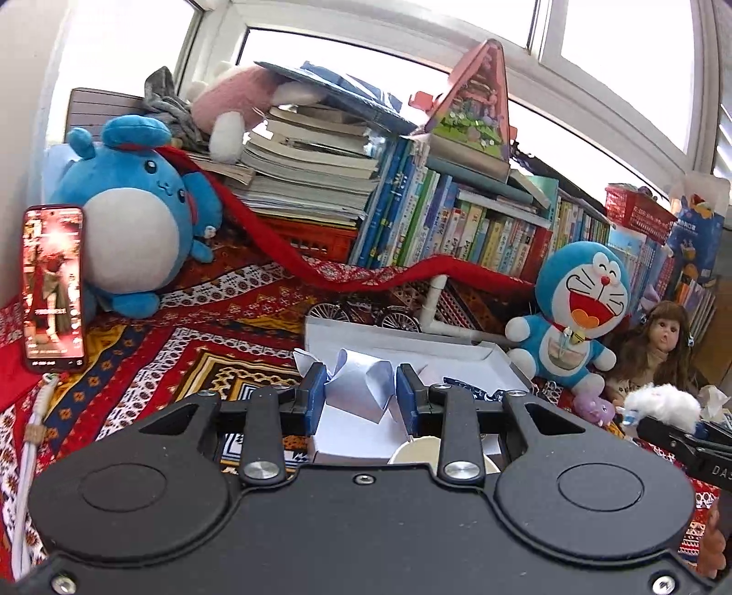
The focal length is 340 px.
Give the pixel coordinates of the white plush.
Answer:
(664, 403)

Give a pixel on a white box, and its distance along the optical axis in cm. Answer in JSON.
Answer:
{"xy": [403, 343], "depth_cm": 47.4}

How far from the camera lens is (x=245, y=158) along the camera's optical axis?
43.3cm

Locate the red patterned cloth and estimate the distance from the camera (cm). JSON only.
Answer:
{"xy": [192, 334], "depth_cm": 37.8}

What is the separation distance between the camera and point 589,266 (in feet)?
1.402

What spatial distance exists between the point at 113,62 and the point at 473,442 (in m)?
0.590

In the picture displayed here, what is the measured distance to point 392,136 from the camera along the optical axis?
0.479 meters

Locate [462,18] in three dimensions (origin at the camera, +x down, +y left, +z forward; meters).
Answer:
(-0.629, -0.229, 0.587)

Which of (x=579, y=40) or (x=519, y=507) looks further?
(x=579, y=40)

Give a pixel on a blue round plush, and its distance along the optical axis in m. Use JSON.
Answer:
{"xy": [133, 224], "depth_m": 0.302}

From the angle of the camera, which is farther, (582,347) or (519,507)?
(582,347)

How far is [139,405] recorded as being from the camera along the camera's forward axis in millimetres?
247

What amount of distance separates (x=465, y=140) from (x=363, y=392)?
1.890 feet

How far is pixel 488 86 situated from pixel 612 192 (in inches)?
17.82

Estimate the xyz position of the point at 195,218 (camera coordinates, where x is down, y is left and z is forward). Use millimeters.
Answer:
(-93, 223, 405)

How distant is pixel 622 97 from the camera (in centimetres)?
61.4

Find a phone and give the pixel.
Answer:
[55, 284]

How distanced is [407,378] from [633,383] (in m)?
0.610

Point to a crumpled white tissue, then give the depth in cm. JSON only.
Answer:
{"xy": [359, 389], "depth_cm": 13.0}

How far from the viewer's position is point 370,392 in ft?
0.423

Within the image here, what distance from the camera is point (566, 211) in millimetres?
618

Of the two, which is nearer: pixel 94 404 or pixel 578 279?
pixel 94 404

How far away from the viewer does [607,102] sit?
0.611 meters
